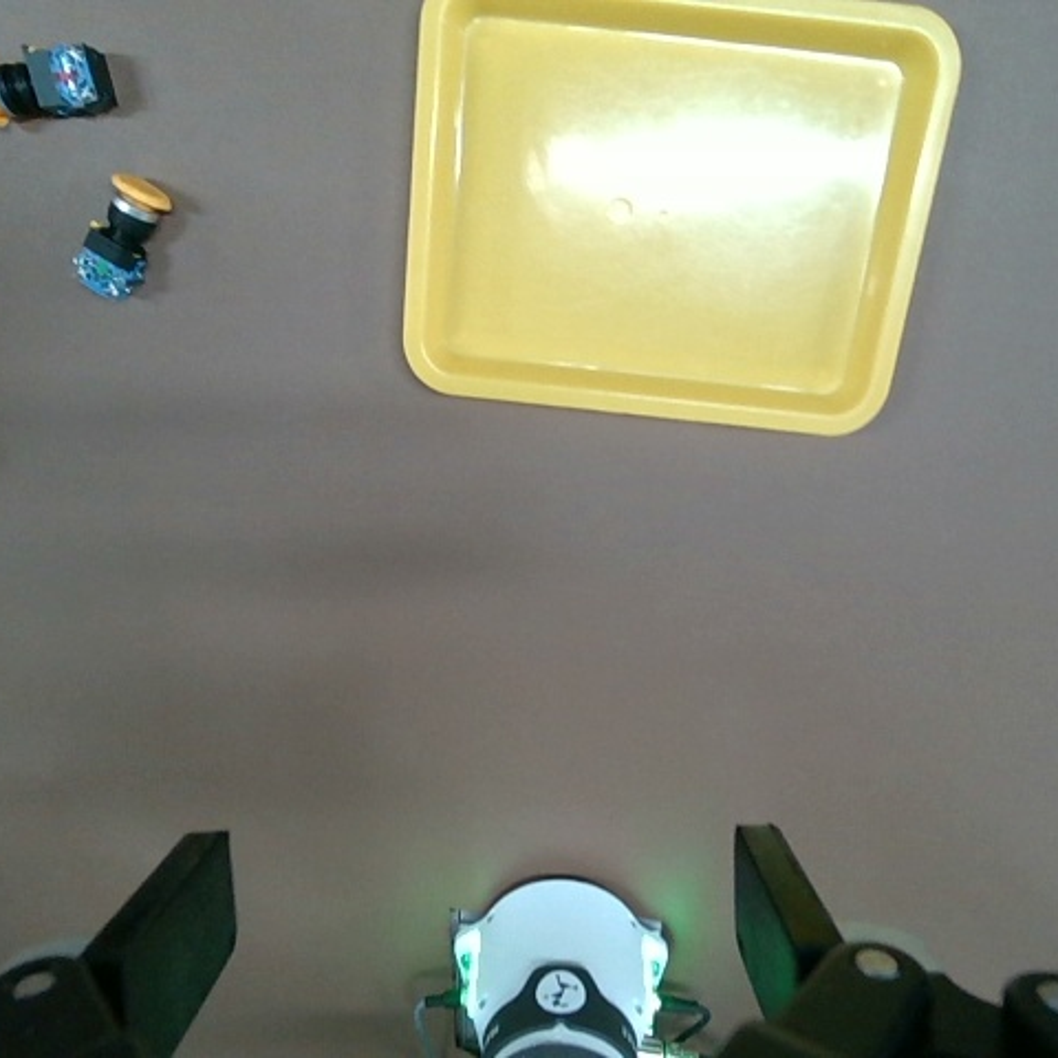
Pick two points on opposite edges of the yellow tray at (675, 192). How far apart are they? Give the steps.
True size ≈ 33.1 cm
Edges: (413, 189), (923, 222)
Size in pixels = √((923 − 413)² + (222 − 189)²) = 511 px
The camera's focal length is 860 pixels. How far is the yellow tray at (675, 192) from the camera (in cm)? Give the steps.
Distance = focal length × true size / size in pixels = 860 × 33.1 / 511 = 55.7 cm
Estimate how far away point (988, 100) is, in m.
0.544
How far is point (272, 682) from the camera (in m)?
0.691
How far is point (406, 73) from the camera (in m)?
0.552
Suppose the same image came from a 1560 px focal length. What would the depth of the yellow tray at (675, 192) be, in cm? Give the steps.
Distance = focal length × true size / size in pixels = 1560 × 33.1 / 511 = 101.0 cm
